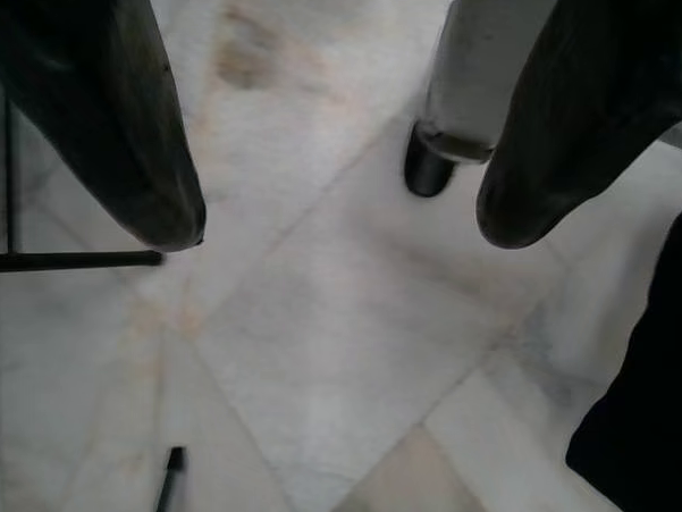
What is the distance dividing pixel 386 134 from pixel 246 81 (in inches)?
8.17

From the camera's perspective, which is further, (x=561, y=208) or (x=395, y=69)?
(x=395, y=69)

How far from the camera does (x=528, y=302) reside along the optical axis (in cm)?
63.3

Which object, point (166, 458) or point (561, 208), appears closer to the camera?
point (561, 208)

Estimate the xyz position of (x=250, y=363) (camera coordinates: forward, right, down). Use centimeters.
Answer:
(63.8, -12.9, 15.3)

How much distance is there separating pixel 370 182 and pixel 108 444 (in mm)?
536

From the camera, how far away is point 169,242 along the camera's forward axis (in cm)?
9.7

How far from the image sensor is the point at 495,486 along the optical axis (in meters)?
0.63

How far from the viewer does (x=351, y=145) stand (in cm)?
63.6

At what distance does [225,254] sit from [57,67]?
568 mm

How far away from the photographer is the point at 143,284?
644mm

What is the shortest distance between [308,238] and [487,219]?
53.8cm

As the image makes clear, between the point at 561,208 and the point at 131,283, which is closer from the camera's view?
the point at 561,208

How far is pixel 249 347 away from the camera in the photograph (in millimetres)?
638

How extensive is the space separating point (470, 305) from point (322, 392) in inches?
9.40

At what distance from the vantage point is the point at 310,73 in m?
0.64

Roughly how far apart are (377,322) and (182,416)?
12.17 inches

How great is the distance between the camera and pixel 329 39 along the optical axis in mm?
633

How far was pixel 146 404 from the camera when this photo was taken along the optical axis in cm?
64.3

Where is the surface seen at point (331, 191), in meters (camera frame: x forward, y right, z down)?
(0.636, -0.013, -0.089)

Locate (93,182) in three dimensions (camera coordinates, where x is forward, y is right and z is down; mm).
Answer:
(77, -42, -13)
